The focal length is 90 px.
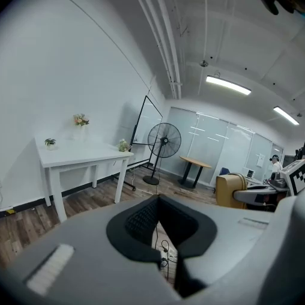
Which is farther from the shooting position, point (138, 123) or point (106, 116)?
point (138, 123)

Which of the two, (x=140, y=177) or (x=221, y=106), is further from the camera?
(x=221, y=106)

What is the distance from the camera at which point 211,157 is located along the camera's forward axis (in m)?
2.84

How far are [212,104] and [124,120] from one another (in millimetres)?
3198

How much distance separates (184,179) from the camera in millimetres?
2556

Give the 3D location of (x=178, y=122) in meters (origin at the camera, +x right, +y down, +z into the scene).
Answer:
(0.956, -1.105, 3.167)

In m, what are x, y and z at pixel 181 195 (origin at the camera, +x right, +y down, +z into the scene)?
(0.634, 0.972, 1.834)

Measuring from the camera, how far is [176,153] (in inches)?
126.99

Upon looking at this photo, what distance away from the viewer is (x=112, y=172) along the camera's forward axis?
1.76 meters

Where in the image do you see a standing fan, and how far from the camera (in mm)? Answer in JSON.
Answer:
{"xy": [165, 141], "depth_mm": 1984}

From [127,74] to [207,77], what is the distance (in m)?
1.90

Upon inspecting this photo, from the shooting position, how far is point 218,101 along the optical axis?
8.697 feet

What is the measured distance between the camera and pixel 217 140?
274.9 centimetres

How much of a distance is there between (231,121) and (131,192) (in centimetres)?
387.5

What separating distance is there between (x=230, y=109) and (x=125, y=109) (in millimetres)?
3659

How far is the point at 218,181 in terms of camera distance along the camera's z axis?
0.22 m

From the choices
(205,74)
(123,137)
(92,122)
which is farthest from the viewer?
(205,74)

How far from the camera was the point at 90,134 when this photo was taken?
1.08m
